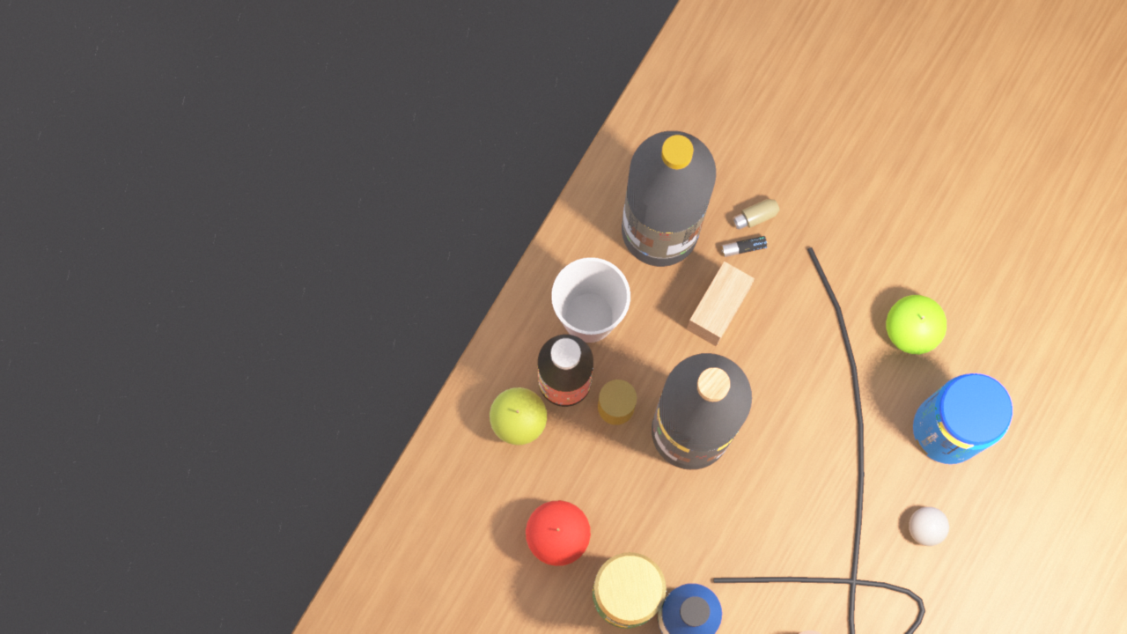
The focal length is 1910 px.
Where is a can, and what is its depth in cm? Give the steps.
Location: (629, 590)
Endpoints: (601, 616), (654, 563)
Size in the image = √((654 − 601)² + (616 − 563)²) = 75 px
Real size ≈ 7.7 cm
Distance from the camera = focal length × real size / size in the image = 1910 × 7.7 / 75 = 196.1 cm
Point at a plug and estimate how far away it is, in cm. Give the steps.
Location: (756, 214)
Endpoints: (733, 224), (777, 204)
Size in the image = √((777 − 733)² + (224 − 204)²) = 48 px
Real size ≈ 5.4 cm
Distance from the camera = focal length × real size / size in the image = 1910 × 5.4 / 48 = 214.9 cm
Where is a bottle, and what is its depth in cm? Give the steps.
Location: (690, 611)
Endpoints: (660, 608), (721, 608)
Size in the image = 721 − 660 = 61 px
Real size ≈ 6.2 cm
Distance from the camera = focal length × real size / size in the image = 1910 × 6.2 / 61 = 194.1 cm
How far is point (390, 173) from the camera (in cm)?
293.2
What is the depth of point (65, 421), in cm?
285.2
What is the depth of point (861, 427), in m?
2.105
